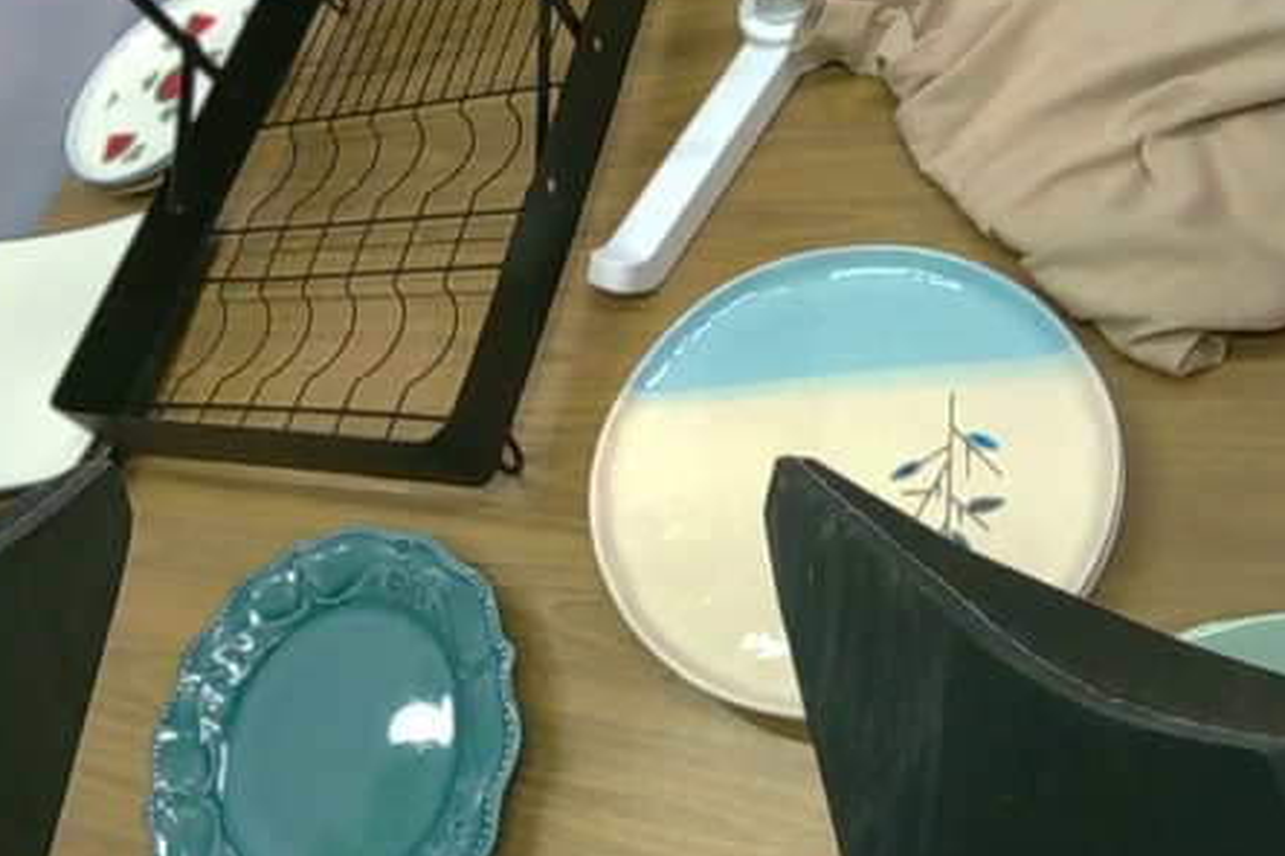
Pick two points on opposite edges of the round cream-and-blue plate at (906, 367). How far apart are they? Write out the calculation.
Actual span ≈ 20.8 cm
Edges: (601, 570), (1087, 357)
Apparent span = √((1087 - 601)² + (570 - 357)²) = 531 px
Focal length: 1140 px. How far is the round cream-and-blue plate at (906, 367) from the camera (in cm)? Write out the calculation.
Distance = focal length × actual span / apparent span = 1140 × 20.8 / 531 = 44.7 cm
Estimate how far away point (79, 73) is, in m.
0.995
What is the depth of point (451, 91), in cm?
73.0
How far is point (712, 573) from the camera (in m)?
0.466
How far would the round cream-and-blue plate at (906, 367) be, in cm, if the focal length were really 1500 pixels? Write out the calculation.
Distance = focal length × actual span / apparent span = 1500 × 20.8 / 531 = 58.8 cm
